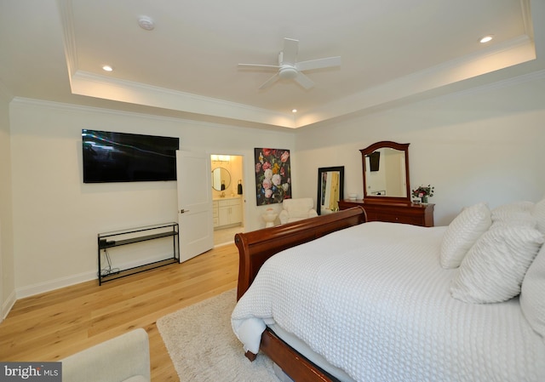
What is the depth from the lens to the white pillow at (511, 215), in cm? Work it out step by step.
Edge pixels: (491, 214), (531, 214)
Physical size across the line of sight ≈ 26.8 cm
Size in the image = 531 − 491 = 40 px
Focal length ≈ 220 px
Depth = focal length × physical size / size in the image = 220 × 26.8 / 40 = 147.4 cm
